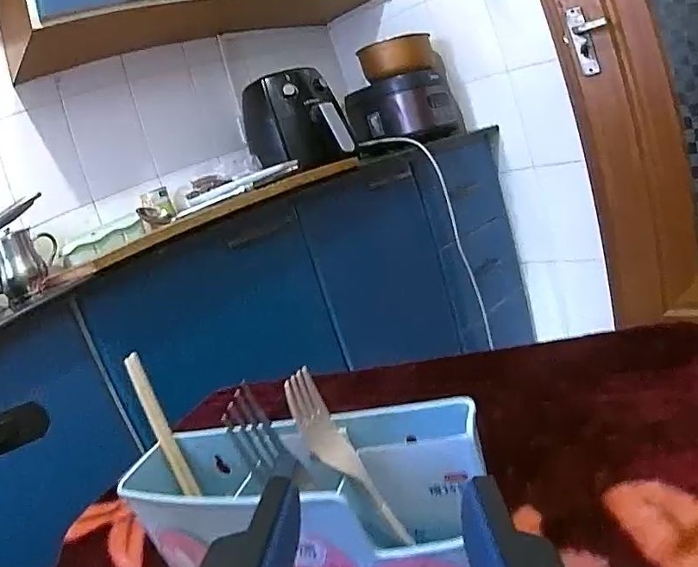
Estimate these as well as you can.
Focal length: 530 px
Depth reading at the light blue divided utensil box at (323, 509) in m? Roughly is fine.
0.20 metres.
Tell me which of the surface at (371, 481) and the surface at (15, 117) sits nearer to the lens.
The surface at (371, 481).
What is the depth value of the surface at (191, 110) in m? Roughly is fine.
1.42 metres.
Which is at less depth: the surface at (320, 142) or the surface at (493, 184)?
The surface at (320, 142).
